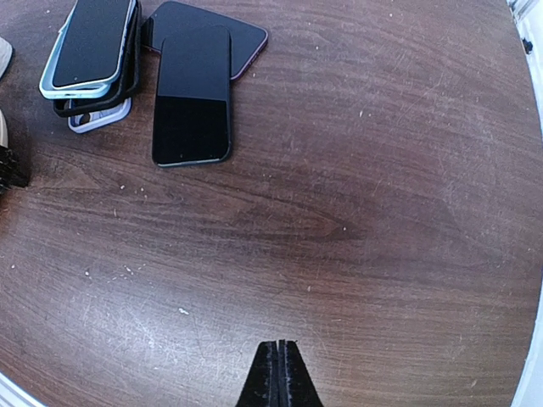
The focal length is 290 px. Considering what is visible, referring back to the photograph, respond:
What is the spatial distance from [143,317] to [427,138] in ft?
1.002

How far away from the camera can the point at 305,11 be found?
271 millimetres

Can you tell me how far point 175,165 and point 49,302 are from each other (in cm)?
20.0

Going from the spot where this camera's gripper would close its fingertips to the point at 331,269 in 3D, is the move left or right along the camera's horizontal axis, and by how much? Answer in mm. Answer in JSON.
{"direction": "right", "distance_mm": 43}

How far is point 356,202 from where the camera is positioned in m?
0.234

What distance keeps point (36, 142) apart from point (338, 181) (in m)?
0.339

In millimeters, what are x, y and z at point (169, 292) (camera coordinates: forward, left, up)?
(223, 90, -77)

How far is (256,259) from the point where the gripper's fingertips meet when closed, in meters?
0.137

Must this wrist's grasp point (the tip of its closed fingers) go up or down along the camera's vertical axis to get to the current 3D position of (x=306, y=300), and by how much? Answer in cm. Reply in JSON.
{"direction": "down", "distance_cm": 2.5}

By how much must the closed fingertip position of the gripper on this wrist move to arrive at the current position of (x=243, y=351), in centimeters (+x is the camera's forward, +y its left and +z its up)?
(12.2, 2.8, -6.8)

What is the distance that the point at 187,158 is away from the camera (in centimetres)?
23.4

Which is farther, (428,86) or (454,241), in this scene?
(428,86)

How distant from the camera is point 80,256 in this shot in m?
0.229

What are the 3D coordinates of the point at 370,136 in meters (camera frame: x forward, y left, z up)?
(0.244, -0.085, 0.059)

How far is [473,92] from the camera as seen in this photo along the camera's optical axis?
253 millimetres

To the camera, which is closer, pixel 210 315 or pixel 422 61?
pixel 210 315

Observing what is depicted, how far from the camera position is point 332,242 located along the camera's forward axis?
229 mm

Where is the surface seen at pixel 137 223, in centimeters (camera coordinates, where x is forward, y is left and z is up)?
(23.4, 12.1, -1.9)

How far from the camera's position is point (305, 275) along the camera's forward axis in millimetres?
225

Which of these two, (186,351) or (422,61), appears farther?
(422,61)

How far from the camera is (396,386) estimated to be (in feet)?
0.672

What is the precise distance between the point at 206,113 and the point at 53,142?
18.9cm

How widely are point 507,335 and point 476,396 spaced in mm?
71

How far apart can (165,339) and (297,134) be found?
0.212 meters

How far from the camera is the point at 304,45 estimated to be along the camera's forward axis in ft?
0.860
